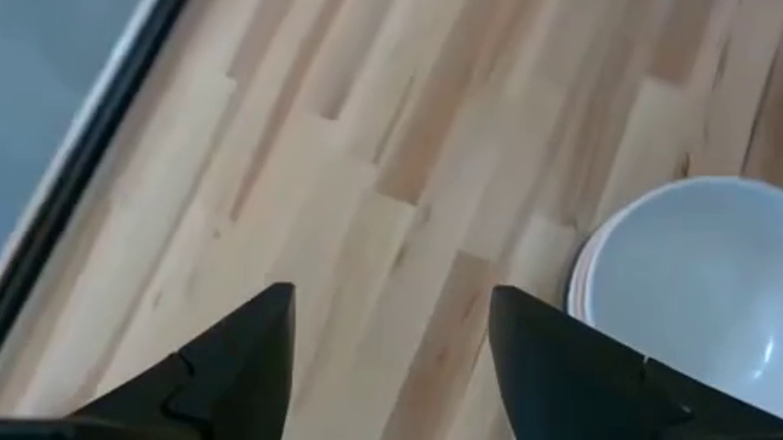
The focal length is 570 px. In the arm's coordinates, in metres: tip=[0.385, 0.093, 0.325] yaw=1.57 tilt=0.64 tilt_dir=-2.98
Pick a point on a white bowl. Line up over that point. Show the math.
White bowl: at (733, 287)
Spot straight below the gripper: (422, 362)
Error right in the picture ≈ 0.201 m
Error up in the picture ≈ 0.042 m
Picture right, in the arm's axes = (cos(yaw), sin(yaw)) = (cos(1.57), sin(1.57)) = (0.001, 1.000)
Picture up, in the arm's axes = (-sin(yaw), cos(yaw)) = (-1.000, 0.001)
Move = error right × picture right + error up × picture up = 0.201 × (0.001, 1.000) + 0.042 × (-1.000, 0.001) = (-0.042, 0.201) m
New position = tip + move = (0.385, 0.093) + (-0.042, 0.201) = (0.343, 0.294) m
Distance to move = √((-0.042)² + 0.201²) = 0.205 m
Lined up before moving (within 0.02 m)? 0.205 ≥ 0.02, so no
